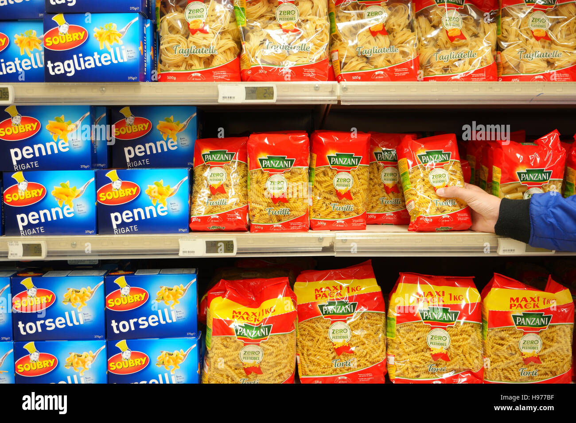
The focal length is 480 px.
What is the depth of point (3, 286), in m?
1.00
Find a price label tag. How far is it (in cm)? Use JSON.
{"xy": [247, 93], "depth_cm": 94.7}
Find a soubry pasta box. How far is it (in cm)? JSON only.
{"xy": [94, 48], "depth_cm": 94.4}
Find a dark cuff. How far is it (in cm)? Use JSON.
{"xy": [514, 220], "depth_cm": 95.4}
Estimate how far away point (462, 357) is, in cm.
101.9
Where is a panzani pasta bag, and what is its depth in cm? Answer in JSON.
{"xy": [341, 326], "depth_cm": 104.3}
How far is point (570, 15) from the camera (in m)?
1.03
